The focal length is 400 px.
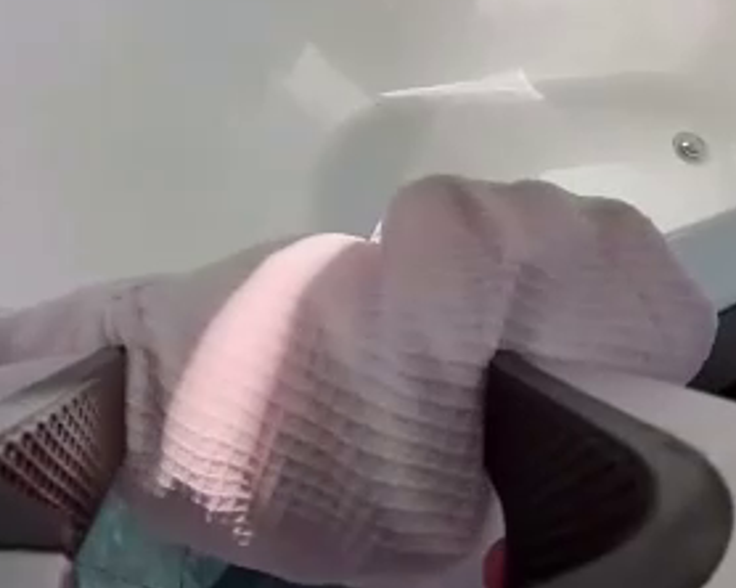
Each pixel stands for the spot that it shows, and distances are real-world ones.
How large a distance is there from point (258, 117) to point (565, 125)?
55.2 cm

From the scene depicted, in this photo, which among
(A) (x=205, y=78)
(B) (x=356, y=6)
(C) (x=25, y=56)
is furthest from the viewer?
(B) (x=356, y=6)

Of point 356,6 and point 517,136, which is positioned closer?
point 356,6

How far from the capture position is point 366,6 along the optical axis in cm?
54.2

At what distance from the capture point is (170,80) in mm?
451

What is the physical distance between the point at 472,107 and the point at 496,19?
0.550 ft

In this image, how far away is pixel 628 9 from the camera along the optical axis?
0.525m

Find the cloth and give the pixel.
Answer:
(366, 364)

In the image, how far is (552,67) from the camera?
65.3 centimetres

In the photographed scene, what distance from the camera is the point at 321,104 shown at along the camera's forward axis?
0.655 metres

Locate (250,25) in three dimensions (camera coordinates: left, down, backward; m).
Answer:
(0.176, -0.404, -0.496)

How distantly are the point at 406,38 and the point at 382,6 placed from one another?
7.7 cm

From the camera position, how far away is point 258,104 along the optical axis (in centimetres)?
57.5

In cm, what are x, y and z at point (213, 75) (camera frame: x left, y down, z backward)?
(22.8, -31.4, -49.6)

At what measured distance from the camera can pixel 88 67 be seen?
35.5cm

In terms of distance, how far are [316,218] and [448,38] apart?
40.2 cm

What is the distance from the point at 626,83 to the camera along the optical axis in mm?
651

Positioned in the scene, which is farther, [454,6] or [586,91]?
[586,91]
